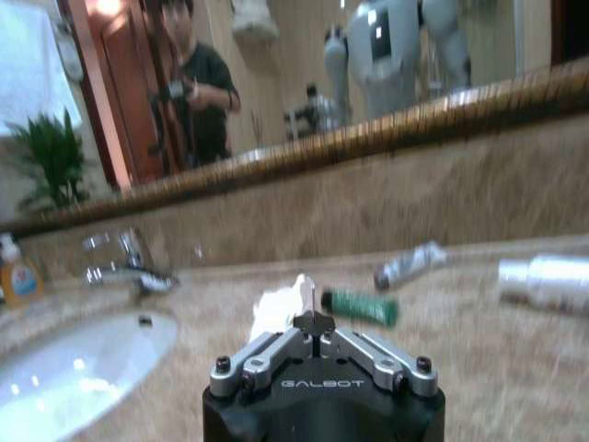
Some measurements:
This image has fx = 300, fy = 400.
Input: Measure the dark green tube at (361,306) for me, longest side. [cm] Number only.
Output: 10.1
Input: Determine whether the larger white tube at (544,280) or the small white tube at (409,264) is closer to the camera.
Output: larger white tube
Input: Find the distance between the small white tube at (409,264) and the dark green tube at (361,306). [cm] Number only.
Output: 10.4
